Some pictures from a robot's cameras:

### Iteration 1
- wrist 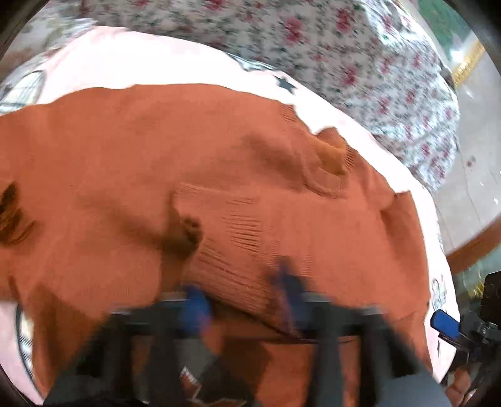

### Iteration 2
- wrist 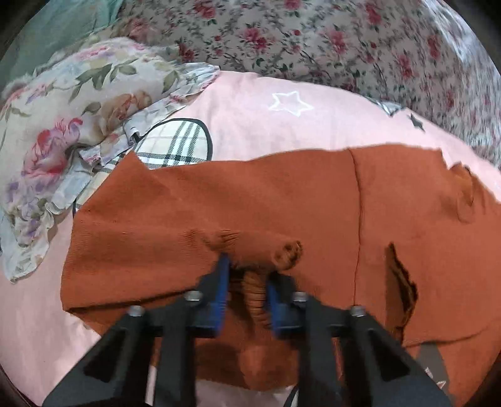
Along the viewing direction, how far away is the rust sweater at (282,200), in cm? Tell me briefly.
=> Maybe 15 centimetres.
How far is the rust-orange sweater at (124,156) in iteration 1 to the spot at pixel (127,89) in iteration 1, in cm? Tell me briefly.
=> Just about 8 centimetres.
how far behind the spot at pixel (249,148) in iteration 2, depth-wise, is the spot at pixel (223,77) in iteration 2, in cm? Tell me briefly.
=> 6 centimetres behind.
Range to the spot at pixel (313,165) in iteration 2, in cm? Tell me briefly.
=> Roughly 16 centimetres.
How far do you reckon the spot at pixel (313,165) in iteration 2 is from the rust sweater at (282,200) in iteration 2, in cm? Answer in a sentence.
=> I get 5 centimetres.
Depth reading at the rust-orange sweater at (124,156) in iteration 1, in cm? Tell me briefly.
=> Maybe 11 centimetres.
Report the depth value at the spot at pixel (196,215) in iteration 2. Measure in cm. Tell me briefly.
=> Approximately 14 centimetres.
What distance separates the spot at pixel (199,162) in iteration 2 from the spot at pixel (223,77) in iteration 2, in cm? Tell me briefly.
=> approx 18 centimetres
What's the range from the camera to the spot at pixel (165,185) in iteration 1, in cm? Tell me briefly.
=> Looks like 12 centimetres.
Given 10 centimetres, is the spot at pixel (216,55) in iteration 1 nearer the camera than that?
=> no
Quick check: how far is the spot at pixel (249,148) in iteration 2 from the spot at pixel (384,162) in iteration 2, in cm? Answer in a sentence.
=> My estimate is 14 centimetres.
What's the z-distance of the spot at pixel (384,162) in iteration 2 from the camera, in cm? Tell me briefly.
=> Roughly 16 centimetres.
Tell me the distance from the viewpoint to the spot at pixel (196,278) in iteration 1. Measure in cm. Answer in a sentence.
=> That's 10 centimetres.
